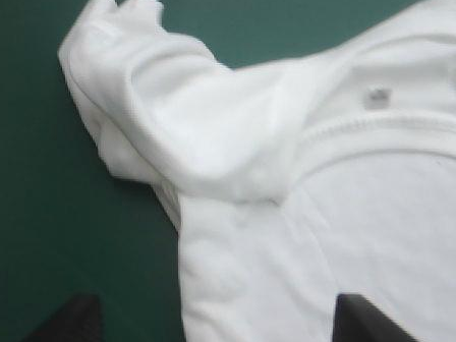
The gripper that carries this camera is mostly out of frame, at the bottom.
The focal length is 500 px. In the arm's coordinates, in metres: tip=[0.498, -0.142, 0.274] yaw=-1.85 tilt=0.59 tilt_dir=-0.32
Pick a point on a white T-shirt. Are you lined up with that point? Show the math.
White T-shirt: at (373, 166)
Going straight down, the gripper lands at: (212, 320)
Error right in the picture ~ 0.100 m
Error up in the picture ~ 0.089 m
Picture right, in the arm's axes = (cos(yaw), sin(yaw)) = (cos(-1.85), sin(-1.85)) = (-0.276, -0.961)
Picture up, in the arm's axes = (-sin(yaw), cos(yaw)) = (0.961, -0.276)
Move = error right * picture right + error up * picture up = 0.100 * (-0.276, -0.961) + 0.089 * (0.961, -0.276) = (0.058, -0.121) m
Goal = tip + move = (0.498, -0.142) + (0.058, -0.121) = (0.556, -0.263) m
Distance to move = sqrt(0.058**2 + (-0.121)**2) = 0.134 m
Lined up (within 0.02 m)? 0.134 >= 0.02, so no
